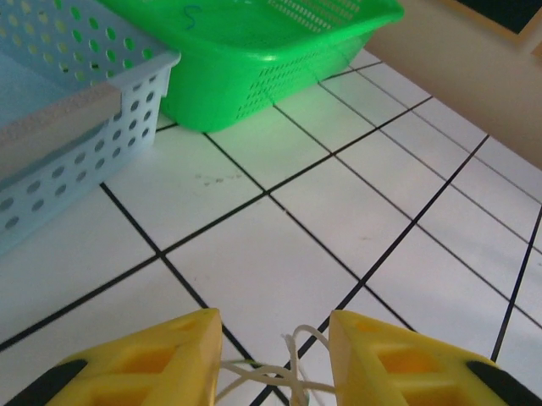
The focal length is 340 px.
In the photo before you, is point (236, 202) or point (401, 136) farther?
point (401, 136)

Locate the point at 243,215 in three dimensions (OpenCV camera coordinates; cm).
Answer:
(-1.9, 0.8, 24.9)

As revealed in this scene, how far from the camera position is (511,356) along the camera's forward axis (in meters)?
0.240

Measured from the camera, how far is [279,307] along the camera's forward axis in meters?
0.210

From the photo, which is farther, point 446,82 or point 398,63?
point 398,63

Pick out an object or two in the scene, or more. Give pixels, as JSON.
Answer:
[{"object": "thin beige cable", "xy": [253, 375]}]

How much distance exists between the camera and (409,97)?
486 mm

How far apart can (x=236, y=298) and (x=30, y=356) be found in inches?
4.14

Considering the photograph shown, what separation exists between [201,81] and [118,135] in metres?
0.068

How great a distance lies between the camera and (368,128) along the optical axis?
1.284ft

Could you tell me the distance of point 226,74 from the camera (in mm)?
230

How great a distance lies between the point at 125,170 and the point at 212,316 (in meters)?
0.188

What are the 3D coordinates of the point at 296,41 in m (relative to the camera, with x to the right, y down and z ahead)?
(0.020, -0.119, 0.242)

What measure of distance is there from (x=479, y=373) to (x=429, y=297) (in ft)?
0.702

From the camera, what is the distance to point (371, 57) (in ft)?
1.793

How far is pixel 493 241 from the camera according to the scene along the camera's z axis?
1.064 feet

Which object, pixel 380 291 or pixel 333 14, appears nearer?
pixel 380 291

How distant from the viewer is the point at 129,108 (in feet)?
0.664
